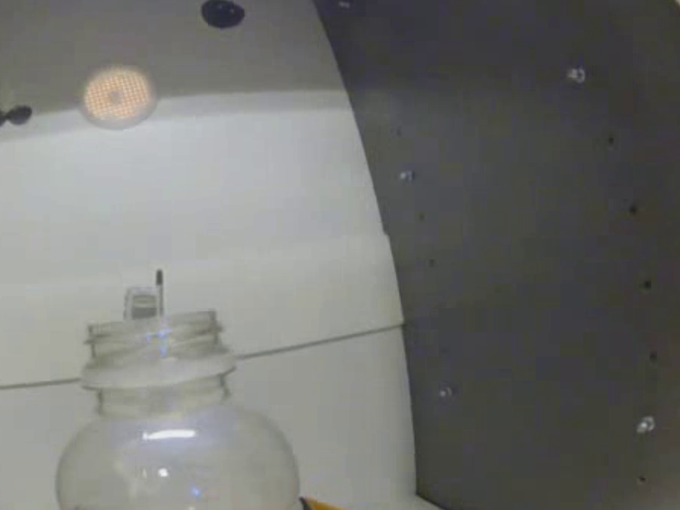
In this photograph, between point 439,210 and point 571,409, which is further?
point 439,210

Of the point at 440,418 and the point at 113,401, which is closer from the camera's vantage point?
the point at 113,401

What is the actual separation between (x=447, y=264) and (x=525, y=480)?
164mm

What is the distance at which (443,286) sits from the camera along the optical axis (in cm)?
32.4

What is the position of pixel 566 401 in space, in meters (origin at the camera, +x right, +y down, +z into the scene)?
(0.125, 0.083, 0.227)

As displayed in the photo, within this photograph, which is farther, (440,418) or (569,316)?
(440,418)

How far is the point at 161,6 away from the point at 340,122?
19.7cm

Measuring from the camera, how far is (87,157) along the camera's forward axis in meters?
0.313

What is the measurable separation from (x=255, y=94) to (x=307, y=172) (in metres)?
0.085

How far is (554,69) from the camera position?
0.655 ft

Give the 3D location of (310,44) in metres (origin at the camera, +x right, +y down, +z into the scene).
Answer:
(-0.015, -0.212, 0.400)

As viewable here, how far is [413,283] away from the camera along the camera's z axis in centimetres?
35.8

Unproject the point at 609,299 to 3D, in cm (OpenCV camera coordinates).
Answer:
(12.7, 2.2, 19.9)

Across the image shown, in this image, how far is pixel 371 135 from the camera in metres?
0.375

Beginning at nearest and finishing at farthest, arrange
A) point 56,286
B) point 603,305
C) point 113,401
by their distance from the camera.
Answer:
1. point 113,401
2. point 603,305
3. point 56,286

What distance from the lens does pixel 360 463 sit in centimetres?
35.7

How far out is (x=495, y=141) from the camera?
25.3 cm

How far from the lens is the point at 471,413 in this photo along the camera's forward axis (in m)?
0.306

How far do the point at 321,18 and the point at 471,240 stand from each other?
0.274 meters

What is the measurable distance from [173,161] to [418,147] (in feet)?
0.581

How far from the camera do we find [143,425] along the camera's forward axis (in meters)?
0.100

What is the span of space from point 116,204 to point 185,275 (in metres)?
0.078

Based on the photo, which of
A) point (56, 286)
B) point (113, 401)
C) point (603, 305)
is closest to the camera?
point (113, 401)
